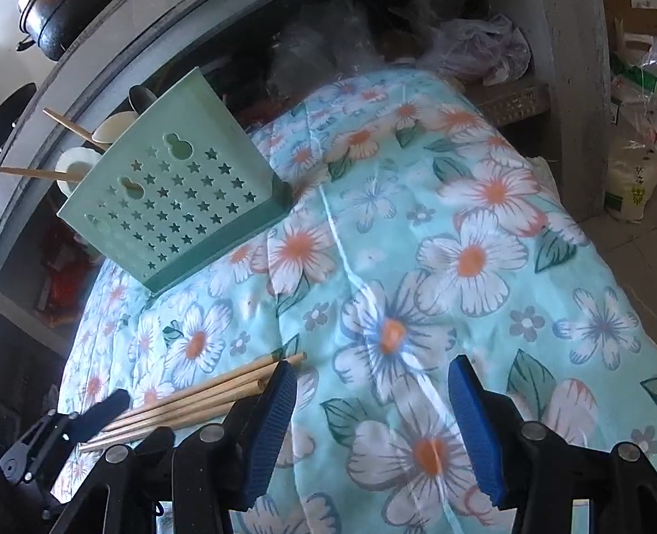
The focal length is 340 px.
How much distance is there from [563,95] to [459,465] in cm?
59.6

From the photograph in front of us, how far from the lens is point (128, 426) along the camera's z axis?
225mm

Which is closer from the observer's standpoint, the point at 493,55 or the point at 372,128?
the point at 372,128

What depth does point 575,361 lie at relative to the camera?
0.121 metres

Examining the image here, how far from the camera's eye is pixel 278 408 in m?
0.101

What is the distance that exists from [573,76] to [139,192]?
63.2cm

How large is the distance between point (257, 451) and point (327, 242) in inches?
6.64

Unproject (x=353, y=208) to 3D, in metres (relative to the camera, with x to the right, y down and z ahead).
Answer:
(0.017, -0.041, 0.241)

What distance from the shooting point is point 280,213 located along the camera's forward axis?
0.277 m

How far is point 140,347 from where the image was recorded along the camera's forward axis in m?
0.288

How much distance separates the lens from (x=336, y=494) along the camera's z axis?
131 millimetres

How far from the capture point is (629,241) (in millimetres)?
559

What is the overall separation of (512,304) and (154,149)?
0.261 metres

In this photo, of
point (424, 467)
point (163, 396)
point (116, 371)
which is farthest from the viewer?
point (116, 371)

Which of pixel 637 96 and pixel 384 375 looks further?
pixel 637 96

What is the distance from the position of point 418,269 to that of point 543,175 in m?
0.410

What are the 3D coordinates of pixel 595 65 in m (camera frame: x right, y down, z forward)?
(0.436, -0.357, 0.374)

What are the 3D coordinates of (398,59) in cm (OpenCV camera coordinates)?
(12.2, -40.2, 56.6)

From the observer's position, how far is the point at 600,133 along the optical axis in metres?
0.472

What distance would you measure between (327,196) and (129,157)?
0.537 ft

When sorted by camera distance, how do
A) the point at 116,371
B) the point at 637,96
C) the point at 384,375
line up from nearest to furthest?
the point at 384,375
the point at 116,371
the point at 637,96

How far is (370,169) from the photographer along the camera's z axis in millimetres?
263

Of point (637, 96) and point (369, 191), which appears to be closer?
point (369, 191)
